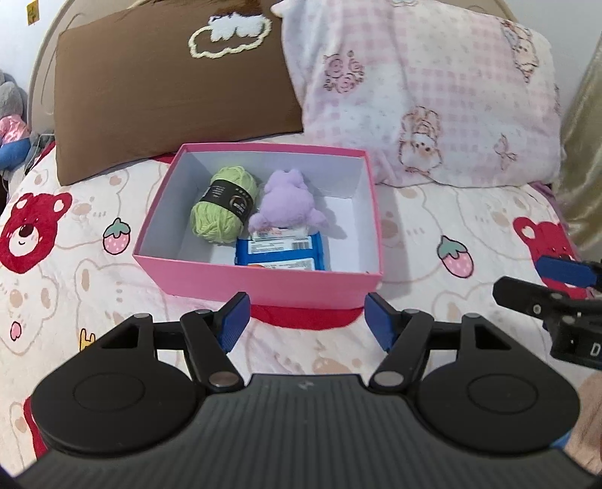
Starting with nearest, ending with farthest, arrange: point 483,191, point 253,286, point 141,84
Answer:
point 253,286 → point 141,84 → point 483,191

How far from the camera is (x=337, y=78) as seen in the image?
40.3 cm

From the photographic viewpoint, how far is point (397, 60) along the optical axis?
38.1cm

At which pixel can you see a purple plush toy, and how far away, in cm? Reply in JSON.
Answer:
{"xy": [286, 199], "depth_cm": 38.0}

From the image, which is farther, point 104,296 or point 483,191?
point 483,191

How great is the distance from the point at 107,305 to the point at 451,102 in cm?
65.3

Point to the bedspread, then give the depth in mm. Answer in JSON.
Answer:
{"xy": [75, 271], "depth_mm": 353}

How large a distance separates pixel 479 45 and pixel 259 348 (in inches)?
24.48

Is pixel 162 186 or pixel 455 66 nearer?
pixel 162 186

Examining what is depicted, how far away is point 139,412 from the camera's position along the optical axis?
0.044m

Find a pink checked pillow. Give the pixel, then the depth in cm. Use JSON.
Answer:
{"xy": [425, 98], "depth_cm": 42.1}

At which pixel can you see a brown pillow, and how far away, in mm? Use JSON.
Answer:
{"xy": [169, 87], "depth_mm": 416}

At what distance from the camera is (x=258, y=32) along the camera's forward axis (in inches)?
15.16

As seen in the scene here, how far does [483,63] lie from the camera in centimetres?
37.6

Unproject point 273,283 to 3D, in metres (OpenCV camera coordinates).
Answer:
(-0.033, 0.052, 0.300)

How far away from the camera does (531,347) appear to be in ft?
1.031

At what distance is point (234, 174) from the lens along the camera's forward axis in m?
0.397

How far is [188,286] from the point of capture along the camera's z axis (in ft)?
1.067

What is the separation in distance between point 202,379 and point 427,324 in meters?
0.075

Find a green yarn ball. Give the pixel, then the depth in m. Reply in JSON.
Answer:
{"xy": [222, 207], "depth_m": 0.371}

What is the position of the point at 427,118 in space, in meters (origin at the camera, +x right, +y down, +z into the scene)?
(0.217, -0.204, 0.436)

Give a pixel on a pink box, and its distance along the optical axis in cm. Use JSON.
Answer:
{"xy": [260, 286], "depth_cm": 30.9}

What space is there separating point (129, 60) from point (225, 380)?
1.886ft
